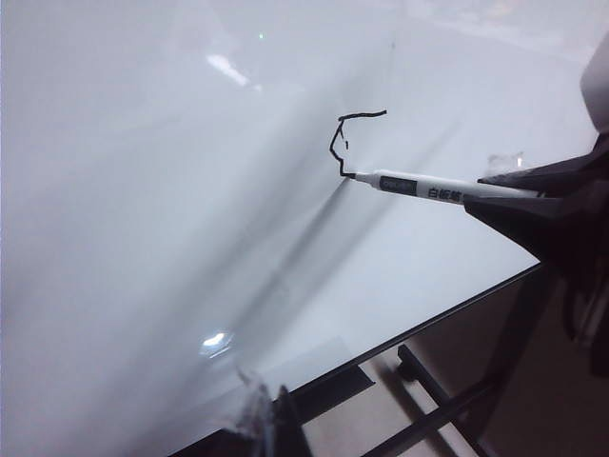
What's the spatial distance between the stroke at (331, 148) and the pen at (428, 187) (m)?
0.073
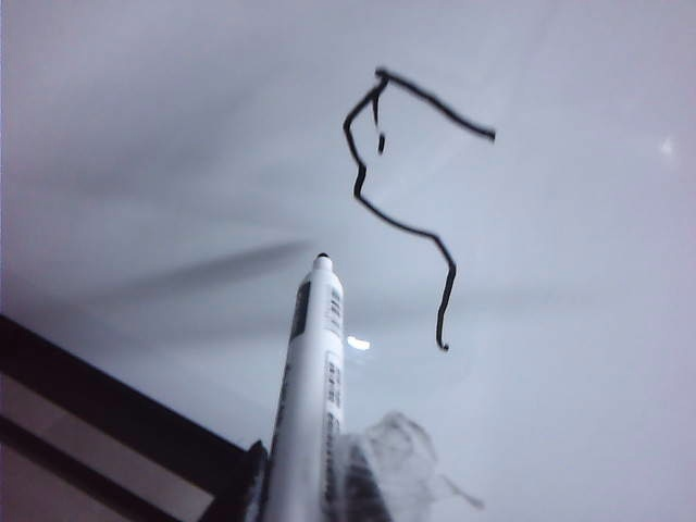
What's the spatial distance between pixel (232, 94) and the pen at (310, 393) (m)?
0.116
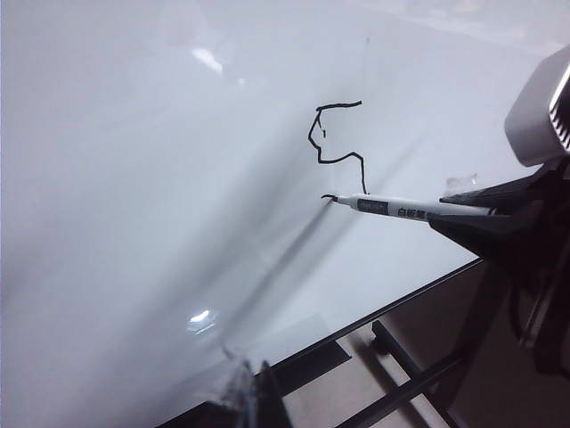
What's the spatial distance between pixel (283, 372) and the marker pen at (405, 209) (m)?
0.278
